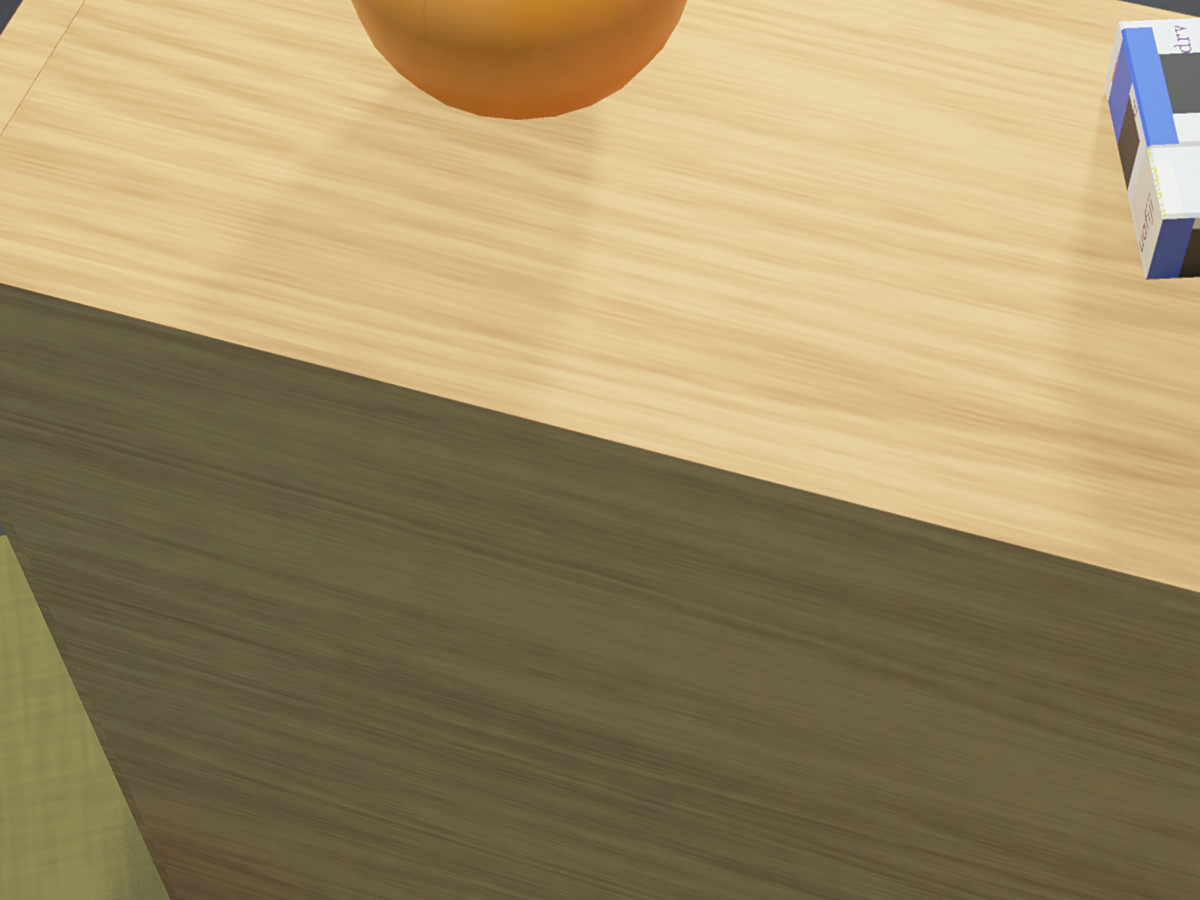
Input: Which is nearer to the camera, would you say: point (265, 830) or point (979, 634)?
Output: point (979, 634)
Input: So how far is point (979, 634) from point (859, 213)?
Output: approx. 103 mm
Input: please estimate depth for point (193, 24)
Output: approx. 587 mm
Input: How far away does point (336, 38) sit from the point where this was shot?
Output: approx. 583 mm
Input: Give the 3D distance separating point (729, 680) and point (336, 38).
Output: approx. 191 mm
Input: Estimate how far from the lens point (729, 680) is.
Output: approx. 586 mm
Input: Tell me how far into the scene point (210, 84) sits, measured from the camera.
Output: approx. 576 mm
